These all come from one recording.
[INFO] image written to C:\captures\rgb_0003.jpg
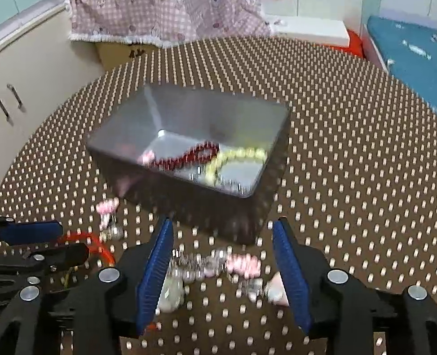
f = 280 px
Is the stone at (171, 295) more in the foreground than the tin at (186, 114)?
yes
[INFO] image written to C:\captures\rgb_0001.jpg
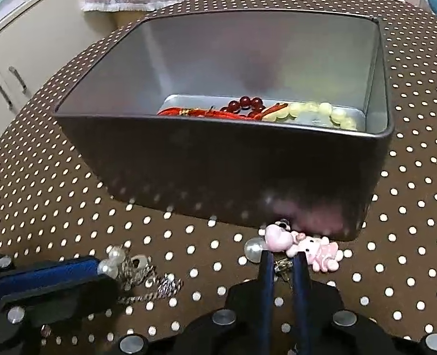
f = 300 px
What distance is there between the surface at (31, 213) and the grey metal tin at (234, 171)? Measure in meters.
0.167
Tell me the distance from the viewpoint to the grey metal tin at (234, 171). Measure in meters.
0.110
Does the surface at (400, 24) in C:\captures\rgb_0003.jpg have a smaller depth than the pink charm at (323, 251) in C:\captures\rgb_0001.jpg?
no
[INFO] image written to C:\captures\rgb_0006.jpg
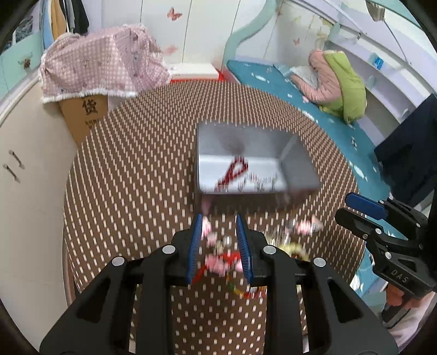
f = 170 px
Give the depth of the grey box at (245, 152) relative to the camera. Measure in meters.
0.250
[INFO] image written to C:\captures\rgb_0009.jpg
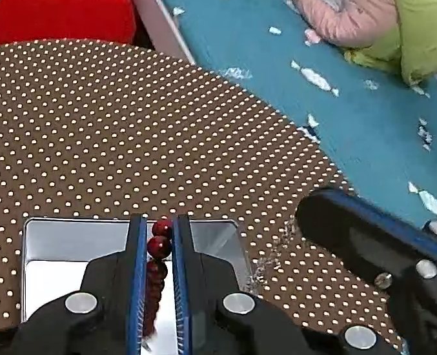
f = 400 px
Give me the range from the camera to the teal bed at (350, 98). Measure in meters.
1.166
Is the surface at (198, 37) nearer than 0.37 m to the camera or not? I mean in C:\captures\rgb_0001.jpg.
yes
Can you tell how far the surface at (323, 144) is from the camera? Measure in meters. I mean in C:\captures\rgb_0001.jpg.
0.085
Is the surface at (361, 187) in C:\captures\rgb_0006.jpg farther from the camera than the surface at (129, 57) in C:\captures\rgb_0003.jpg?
no
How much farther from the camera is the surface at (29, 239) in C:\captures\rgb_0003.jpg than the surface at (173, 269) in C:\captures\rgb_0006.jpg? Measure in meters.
0.120
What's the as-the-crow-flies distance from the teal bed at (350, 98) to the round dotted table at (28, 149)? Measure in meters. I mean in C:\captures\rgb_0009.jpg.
1.044
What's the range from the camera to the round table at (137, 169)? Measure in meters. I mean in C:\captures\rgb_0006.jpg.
0.224
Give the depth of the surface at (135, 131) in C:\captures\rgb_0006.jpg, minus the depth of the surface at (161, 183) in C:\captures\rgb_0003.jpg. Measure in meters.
0.080
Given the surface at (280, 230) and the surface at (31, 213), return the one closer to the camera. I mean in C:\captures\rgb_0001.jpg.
surface at (280, 230)
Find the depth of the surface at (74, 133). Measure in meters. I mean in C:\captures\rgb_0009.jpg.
0.360
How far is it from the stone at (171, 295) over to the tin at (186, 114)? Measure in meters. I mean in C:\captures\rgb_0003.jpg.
0.166
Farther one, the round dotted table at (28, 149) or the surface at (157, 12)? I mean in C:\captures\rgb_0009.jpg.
surface at (157, 12)
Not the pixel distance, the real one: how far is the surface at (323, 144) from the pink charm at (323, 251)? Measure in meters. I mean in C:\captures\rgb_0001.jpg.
0.060
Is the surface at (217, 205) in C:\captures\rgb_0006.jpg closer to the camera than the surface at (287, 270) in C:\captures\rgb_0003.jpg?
no
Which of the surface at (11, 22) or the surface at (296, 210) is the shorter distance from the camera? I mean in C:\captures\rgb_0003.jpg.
surface at (296, 210)
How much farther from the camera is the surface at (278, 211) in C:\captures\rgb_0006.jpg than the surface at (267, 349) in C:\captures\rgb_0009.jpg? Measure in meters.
0.141
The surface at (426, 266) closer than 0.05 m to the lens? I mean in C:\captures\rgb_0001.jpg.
no
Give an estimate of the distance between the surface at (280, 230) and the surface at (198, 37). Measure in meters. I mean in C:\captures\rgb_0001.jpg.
0.124
